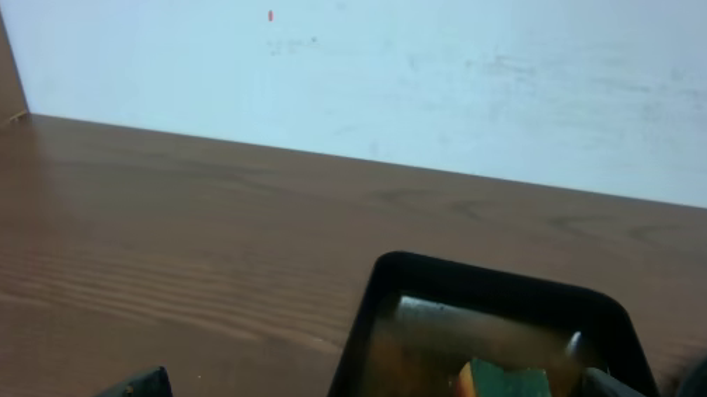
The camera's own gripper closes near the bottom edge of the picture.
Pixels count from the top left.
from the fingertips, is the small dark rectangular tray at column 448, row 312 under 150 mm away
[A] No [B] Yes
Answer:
[A] No
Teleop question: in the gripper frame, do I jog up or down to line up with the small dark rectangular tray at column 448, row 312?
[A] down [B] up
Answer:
[A] down
